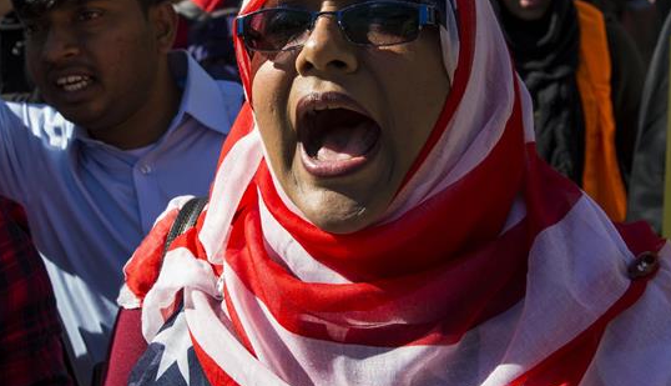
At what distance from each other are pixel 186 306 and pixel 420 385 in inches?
16.8

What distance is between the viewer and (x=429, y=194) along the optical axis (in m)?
1.52

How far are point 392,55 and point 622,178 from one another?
2.93 m

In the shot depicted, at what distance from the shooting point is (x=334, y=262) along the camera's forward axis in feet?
5.04

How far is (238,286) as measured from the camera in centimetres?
162

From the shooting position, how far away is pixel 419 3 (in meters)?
1.51

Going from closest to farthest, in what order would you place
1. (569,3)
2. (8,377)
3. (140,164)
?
(8,377)
(140,164)
(569,3)

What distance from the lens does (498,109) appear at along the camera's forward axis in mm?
1610

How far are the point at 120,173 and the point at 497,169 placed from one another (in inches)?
54.2

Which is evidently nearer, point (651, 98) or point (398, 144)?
point (398, 144)

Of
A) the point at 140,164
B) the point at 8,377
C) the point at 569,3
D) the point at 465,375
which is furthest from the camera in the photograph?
the point at 569,3

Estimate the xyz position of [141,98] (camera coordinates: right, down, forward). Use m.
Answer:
(-0.50, -0.25, 2.72)

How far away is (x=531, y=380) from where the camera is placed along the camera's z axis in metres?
1.43

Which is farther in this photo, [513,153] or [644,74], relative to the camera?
[644,74]

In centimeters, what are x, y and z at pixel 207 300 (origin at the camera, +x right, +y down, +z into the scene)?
(-20, 17, 167)

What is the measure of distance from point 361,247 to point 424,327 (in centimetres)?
14

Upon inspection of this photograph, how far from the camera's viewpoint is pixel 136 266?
1888mm

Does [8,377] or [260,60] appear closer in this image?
[260,60]

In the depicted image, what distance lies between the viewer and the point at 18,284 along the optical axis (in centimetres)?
201

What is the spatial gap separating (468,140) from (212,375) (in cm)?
51

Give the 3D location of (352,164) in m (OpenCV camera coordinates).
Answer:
(0.02, -0.04, 1.48)

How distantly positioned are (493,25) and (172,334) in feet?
2.33

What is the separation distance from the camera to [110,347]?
191 centimetres
